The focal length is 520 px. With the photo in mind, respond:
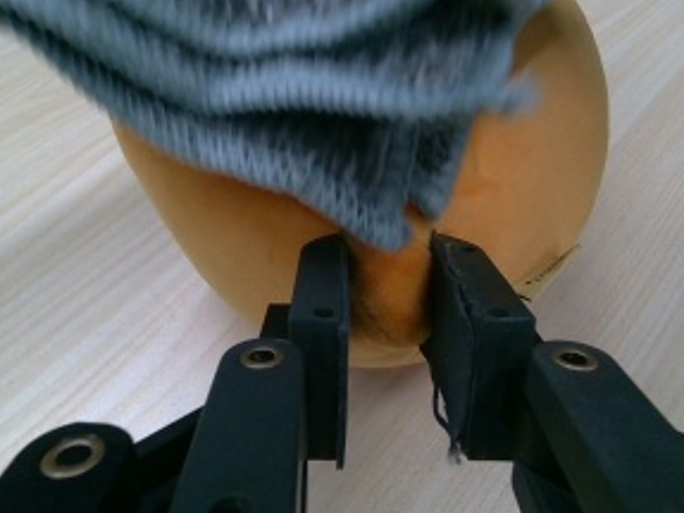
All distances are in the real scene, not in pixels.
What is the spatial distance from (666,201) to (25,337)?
255 mm

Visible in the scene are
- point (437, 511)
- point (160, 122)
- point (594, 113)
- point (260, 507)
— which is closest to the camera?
point (260, 507)

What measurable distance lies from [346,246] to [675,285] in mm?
152

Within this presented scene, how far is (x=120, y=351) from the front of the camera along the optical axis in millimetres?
181

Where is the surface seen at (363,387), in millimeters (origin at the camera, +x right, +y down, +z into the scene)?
(7, 43, 171)

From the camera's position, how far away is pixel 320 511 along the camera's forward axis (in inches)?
5.88

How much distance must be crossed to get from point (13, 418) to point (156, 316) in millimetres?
55

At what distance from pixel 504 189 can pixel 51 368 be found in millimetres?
161

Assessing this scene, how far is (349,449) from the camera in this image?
0.160m

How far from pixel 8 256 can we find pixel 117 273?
0.159 ft

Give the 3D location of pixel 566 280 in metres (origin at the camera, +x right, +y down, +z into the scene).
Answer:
(0.083, 0.009, 0.192)

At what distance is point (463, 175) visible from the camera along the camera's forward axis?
0.099m

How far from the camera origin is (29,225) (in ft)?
0.709

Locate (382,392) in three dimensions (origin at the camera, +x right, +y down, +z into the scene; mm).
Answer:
(13, 44, 169)

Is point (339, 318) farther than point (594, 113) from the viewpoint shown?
No

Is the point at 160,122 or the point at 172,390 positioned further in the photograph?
the point at 172,390

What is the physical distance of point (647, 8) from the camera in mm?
298

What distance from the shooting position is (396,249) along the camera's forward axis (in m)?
0.094

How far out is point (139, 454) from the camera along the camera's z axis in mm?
62

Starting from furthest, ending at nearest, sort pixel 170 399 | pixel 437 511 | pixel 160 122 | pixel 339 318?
1. pixel 170 399
2. pixel 437 511
3. pixel 160 122
4. pixel 339 318

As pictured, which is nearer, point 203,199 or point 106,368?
point 203,199

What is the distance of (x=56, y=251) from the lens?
0.681 ft

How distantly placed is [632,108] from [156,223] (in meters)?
0.227
